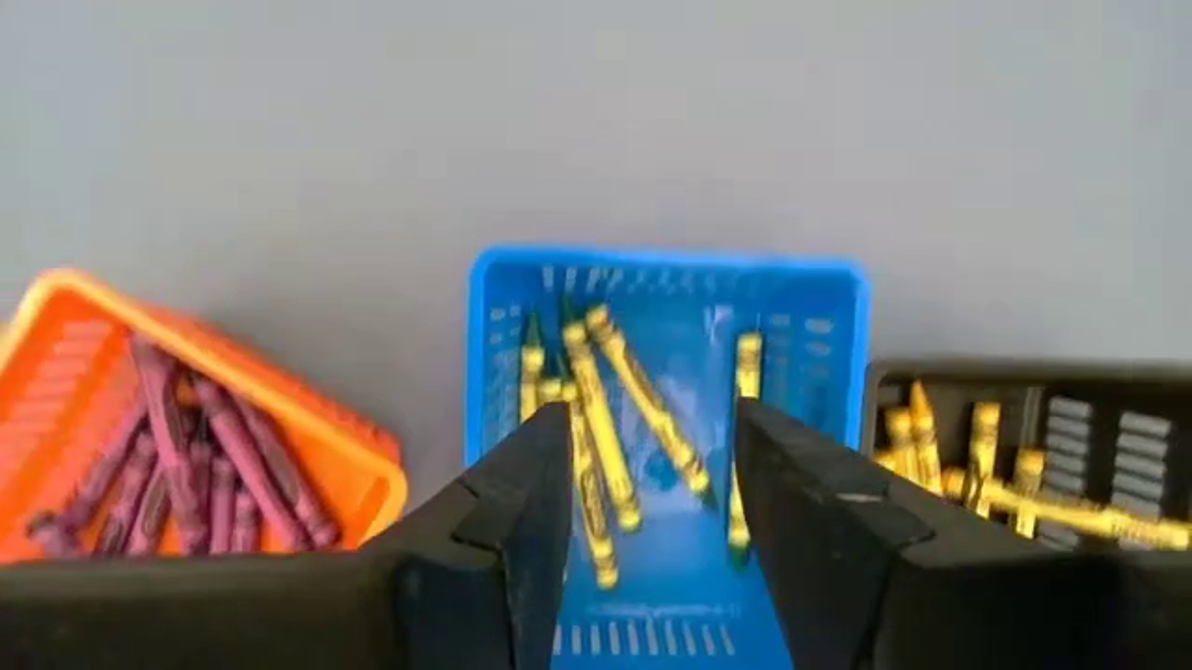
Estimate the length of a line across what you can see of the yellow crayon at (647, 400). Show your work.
Physical size: about 8.1 cm
Opposite edges: (592, 310), (705, 494)
Size in pixels = sqrt((705 - 592)^2 + (494 - 310)^2) = 216 px
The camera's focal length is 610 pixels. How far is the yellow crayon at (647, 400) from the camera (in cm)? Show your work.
Distance from the camera = focal length * physical size / size in pixels = 610 * 8.1 / 216 = 22.9 cm
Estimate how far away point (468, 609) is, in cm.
5.0
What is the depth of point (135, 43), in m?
0.209
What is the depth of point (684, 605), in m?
0.235
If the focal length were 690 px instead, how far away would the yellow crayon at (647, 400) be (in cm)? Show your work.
Distance from the camera = focal length * physical size / size in pixels = 690 * 8.1 / 216 = 25.9 cm
